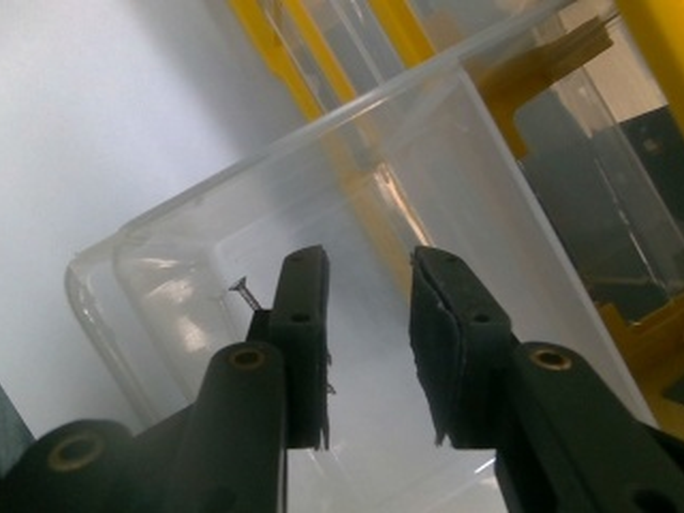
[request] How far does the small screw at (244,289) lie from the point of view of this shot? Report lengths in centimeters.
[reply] 35.8 centimeters
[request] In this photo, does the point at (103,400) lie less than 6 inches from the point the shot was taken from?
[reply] no
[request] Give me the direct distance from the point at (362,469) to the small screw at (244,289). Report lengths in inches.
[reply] 6.8 inches
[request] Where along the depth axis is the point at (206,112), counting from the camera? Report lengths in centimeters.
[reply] 35.8 centimeters
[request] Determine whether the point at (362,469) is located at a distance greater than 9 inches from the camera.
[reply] yes
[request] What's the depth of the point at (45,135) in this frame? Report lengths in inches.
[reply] 13.5 inches
